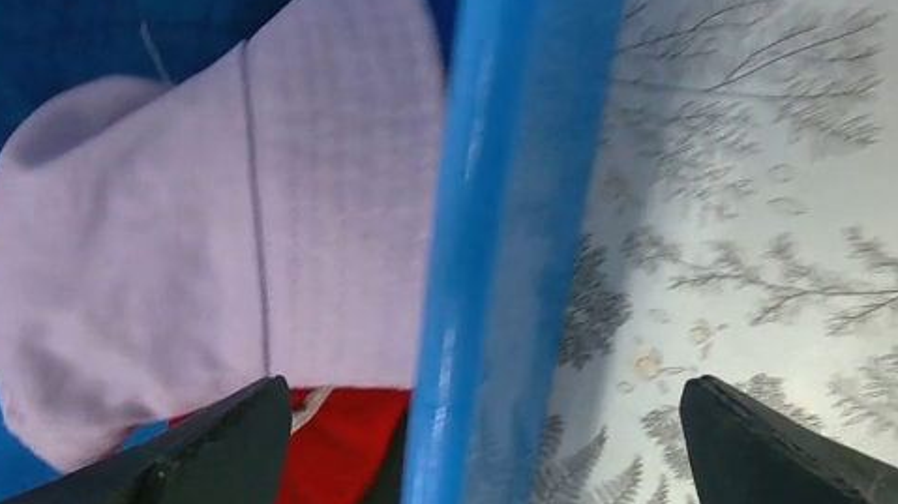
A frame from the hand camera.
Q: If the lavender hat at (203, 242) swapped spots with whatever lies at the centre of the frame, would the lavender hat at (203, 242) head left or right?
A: right
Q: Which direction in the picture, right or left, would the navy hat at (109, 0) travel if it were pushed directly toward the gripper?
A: right
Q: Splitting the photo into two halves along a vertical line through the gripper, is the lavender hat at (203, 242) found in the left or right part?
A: left
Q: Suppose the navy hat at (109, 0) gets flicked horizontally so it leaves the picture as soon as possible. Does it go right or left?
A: left
